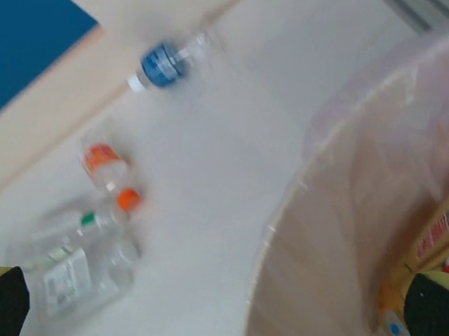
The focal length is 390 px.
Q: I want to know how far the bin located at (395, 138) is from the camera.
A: Depth: 16.8 cm.
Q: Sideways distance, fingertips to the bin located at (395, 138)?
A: Probably 7.8 cm right.
